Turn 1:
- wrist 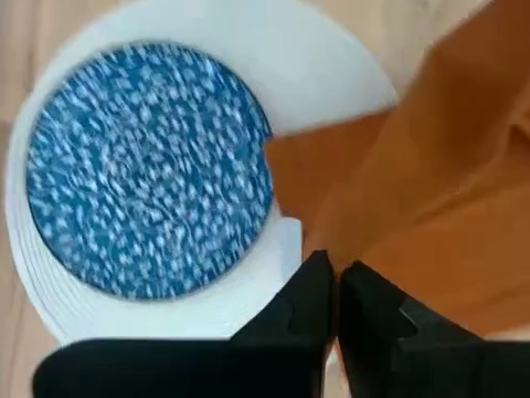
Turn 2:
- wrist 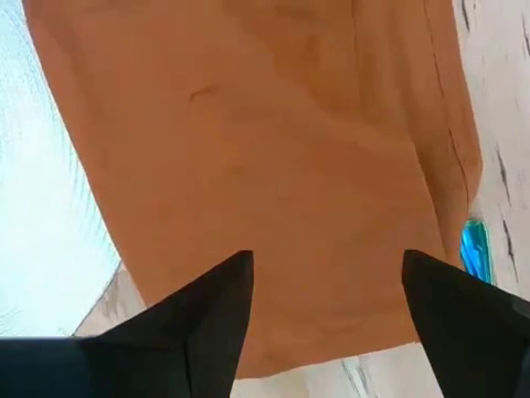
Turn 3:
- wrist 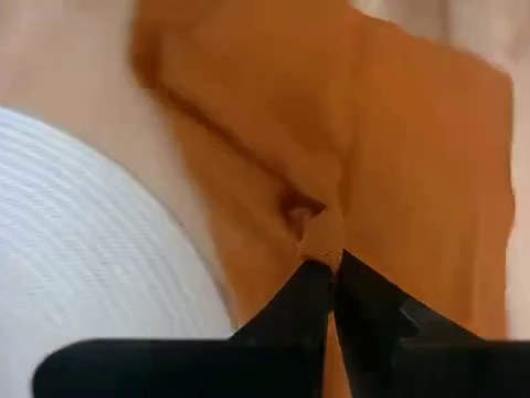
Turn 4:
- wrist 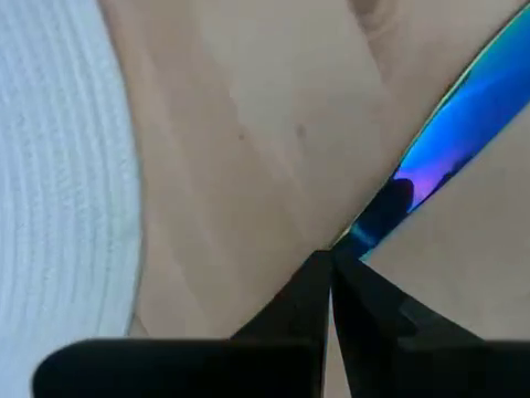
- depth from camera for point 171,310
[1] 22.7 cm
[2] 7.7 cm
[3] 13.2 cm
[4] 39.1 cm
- [3]
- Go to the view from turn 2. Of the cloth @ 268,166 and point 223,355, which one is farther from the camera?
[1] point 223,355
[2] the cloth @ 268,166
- [2]
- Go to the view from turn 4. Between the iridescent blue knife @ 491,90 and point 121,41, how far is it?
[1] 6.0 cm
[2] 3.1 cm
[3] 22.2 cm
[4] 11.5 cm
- [4]
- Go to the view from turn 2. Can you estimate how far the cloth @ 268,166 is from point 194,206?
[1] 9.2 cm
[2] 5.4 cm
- [2]
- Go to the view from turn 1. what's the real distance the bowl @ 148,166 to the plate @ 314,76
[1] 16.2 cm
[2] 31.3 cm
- [1]
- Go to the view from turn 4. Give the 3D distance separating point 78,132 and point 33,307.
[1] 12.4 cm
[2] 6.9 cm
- [2]
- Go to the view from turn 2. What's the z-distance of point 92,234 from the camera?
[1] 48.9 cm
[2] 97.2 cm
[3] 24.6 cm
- [3]
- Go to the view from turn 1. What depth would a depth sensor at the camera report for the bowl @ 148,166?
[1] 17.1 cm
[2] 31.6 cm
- [2]
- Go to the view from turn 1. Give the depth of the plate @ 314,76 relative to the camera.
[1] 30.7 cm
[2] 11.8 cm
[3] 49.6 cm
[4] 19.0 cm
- [1]
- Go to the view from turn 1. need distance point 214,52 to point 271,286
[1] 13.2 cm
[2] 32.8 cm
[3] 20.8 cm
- [3]
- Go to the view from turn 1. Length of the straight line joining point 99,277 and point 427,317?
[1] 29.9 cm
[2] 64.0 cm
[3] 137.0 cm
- [1]
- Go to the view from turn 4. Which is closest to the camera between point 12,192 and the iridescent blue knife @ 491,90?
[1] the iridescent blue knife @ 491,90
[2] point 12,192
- [1]
